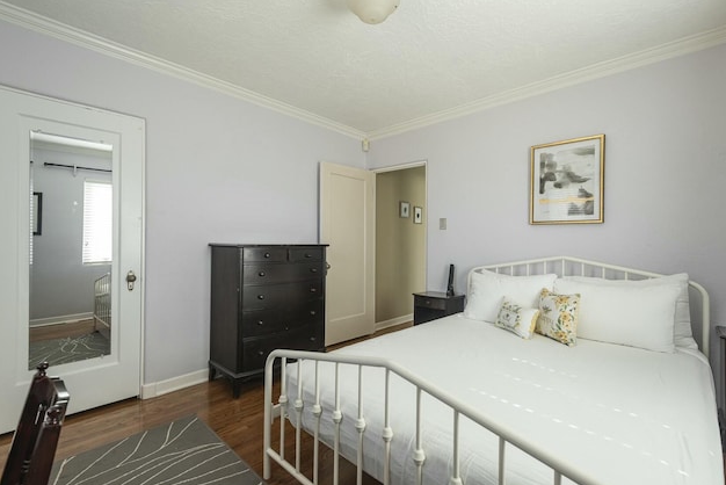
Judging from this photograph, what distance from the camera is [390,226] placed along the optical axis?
4.88 meters

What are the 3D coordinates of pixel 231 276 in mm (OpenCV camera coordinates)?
(-1044, 271, 2726)

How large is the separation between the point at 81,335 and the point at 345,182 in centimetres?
272

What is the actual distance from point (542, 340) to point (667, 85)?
1.96 metres

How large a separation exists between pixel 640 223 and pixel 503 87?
1.52m

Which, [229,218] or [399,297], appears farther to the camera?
[399,297]

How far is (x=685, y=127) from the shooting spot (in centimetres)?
229

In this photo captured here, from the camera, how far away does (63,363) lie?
2.30m

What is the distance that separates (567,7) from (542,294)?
70.6 inches

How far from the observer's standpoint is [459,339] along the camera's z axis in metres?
2.24

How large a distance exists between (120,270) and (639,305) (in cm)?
348

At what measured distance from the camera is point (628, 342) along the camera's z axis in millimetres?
2095

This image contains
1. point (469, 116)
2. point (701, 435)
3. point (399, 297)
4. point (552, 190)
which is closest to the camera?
point (701, 435)

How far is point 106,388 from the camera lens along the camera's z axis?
244cm

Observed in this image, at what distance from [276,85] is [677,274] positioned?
328 centimetres

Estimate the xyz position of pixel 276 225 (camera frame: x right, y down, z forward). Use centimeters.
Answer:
(-86, -17, 344)

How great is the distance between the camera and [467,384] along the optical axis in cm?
155

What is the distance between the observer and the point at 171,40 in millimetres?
2329

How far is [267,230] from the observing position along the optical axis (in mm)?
3361

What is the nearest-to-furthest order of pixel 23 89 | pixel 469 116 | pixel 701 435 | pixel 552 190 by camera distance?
pixel 701 435 < pixel 23 89 < pixel 552 190 < pixel 469 116

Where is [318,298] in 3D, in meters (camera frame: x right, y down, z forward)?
(-0.42, 0.52, 3.21)

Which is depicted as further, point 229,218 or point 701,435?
point 229,218

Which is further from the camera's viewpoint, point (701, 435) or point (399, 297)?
point (399, 297)
